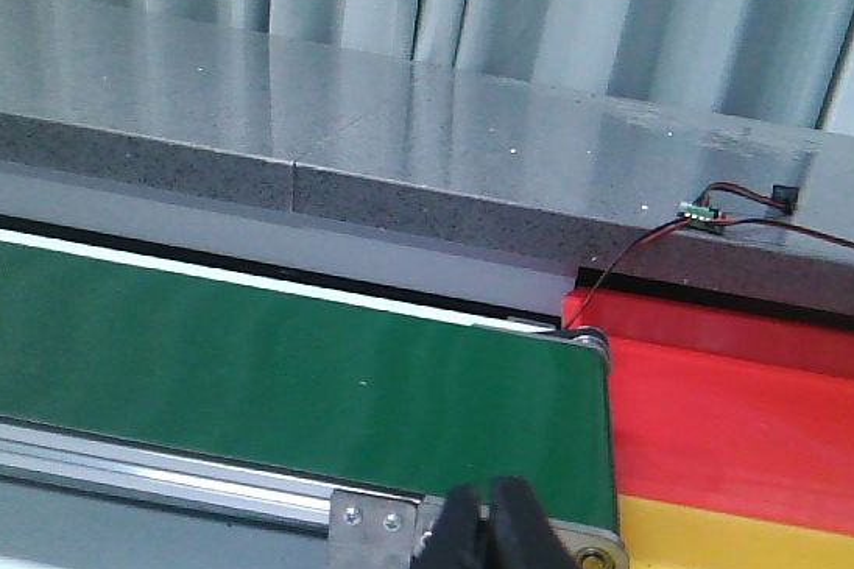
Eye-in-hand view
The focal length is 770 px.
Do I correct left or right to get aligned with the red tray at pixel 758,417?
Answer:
My answer: right.
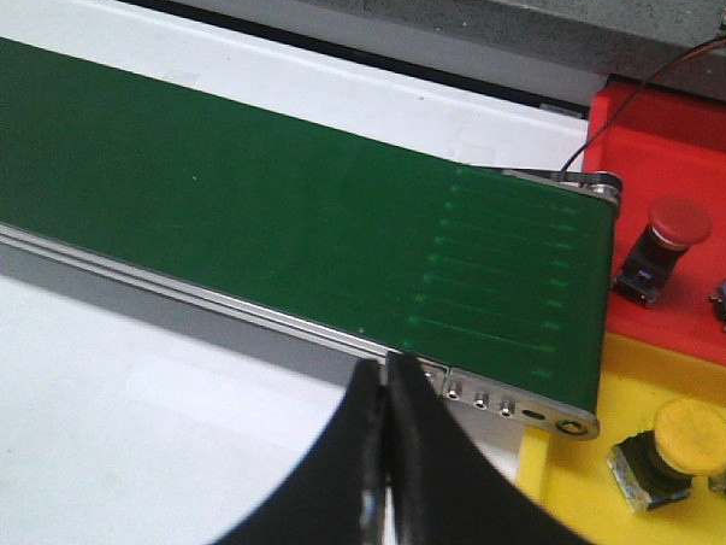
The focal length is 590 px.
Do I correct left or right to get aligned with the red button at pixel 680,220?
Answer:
My answer: right.
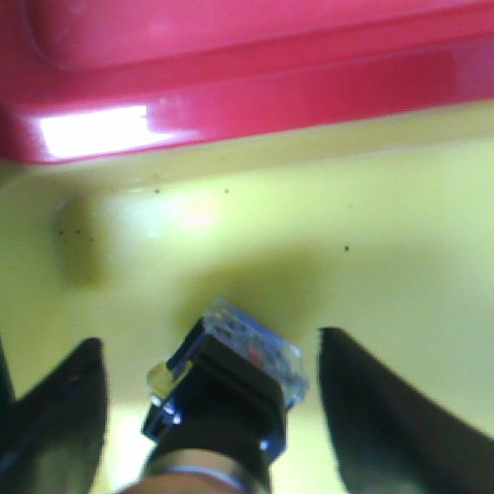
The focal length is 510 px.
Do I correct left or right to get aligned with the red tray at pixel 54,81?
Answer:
My answer: left.
